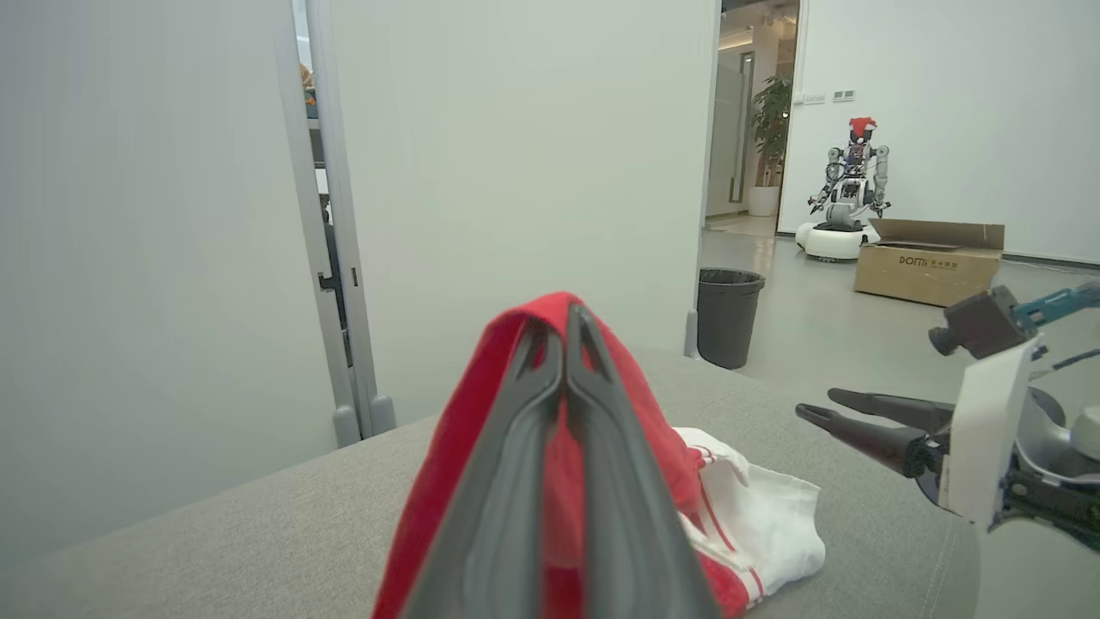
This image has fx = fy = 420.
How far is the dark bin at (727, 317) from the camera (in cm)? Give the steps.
Real size ~ 21.2 cm
Endpoints: (695, 311), (753, 323)
Size in pixels = sqrt((753 - 695)**2 + (323 - 311)**2) = 59 px
Distance from the camera = focal length * real size / size in pixels = 420 * 21.2 / 59 = 150.9 cm
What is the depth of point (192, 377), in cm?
65.1
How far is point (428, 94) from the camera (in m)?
0.81
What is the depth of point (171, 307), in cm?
61.9
